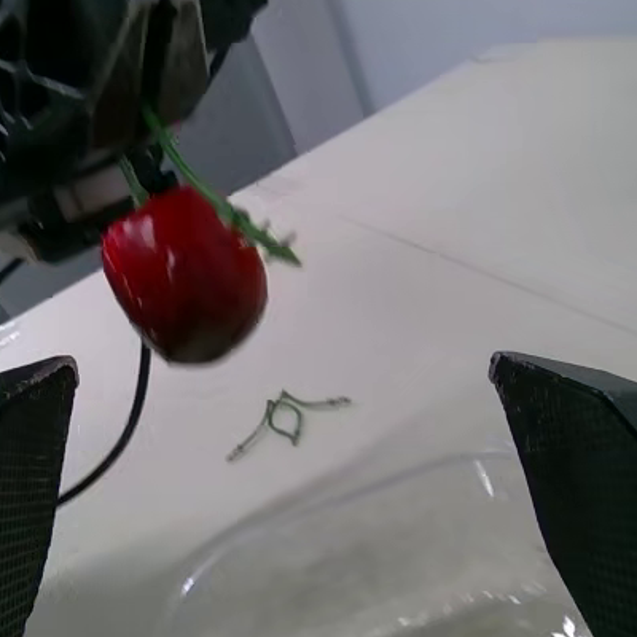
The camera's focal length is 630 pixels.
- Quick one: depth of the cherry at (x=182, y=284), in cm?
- Roughly 10.4cm.
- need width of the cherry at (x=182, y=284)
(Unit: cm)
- Roughly 2.4cm.
